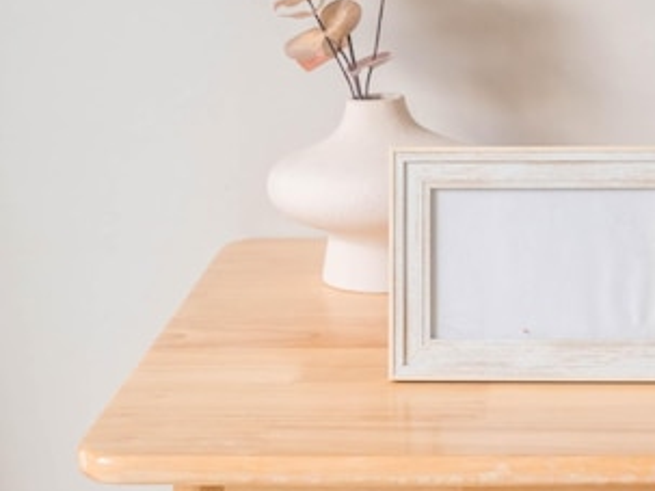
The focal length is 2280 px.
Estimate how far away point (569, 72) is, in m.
1.886
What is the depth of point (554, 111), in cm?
188.9
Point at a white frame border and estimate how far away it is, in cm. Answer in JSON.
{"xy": [547, 174], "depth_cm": 149.2}
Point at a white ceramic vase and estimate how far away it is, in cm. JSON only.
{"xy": [351, 189], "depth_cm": 165.5}
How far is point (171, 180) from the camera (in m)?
1.906
